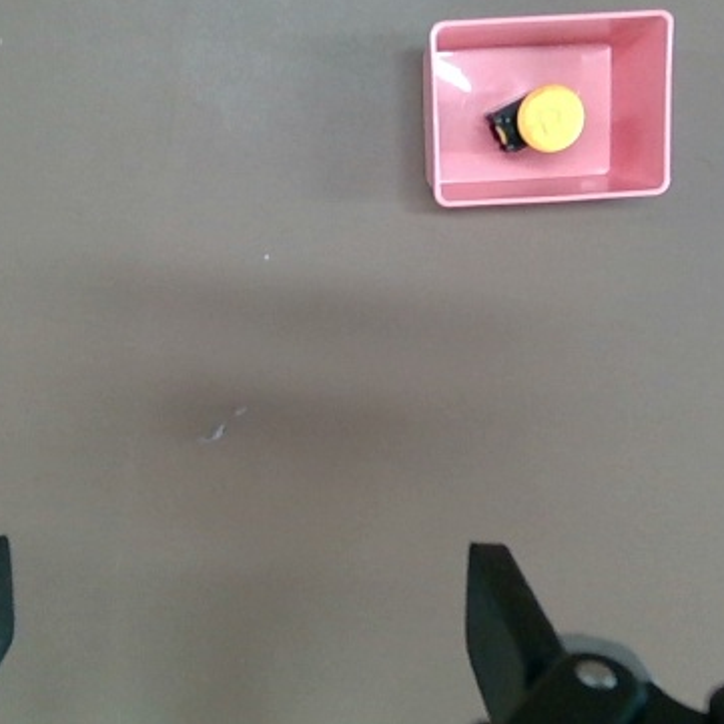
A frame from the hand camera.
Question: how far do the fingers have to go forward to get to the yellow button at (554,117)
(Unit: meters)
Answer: 0.299 meters

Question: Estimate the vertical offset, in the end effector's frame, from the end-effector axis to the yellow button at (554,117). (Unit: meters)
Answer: up: 0.120 meters

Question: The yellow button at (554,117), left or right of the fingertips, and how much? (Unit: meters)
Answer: right: 0.162 meters

